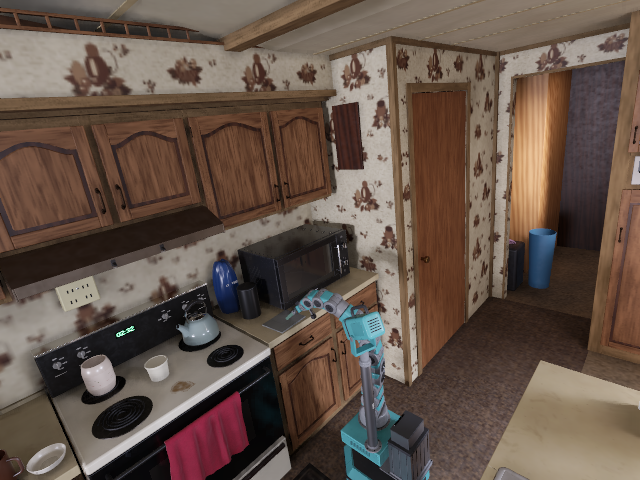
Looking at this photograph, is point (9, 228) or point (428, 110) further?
point (428, 110)

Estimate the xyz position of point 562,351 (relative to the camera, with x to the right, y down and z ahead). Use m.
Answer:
(1.975, 0.908, 2.869)

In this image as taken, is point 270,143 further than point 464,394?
No

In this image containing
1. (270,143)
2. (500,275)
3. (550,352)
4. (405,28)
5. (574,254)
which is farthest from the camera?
(574,254)

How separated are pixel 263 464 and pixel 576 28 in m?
3.459

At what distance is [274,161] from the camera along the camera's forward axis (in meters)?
2.167

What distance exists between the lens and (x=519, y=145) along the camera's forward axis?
3.870 m

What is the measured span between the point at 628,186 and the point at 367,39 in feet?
6.577

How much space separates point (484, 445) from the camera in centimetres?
216.1

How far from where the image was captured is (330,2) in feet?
4.185

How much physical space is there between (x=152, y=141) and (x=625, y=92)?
2830mm

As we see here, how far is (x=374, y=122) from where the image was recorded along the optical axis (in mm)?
2220

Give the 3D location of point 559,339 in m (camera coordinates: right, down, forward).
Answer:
(2.049, 0.851, 3.015)

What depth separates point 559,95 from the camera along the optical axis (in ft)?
12.875

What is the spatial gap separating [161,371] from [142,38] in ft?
4.898

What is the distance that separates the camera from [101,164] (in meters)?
1.506

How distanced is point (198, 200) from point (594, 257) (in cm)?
485.0

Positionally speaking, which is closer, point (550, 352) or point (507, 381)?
point (507, 381)

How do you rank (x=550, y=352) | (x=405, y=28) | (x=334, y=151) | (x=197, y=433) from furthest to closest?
(x=550, y=352) → (x=334, y=151) → (x=405, y=28) → (x=197, y=433)

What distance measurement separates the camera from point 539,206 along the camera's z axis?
3921mm

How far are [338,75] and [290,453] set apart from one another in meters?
2.411

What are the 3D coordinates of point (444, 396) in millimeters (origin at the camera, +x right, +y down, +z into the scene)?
(908, 1141, 2569)

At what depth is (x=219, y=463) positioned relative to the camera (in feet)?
5.393
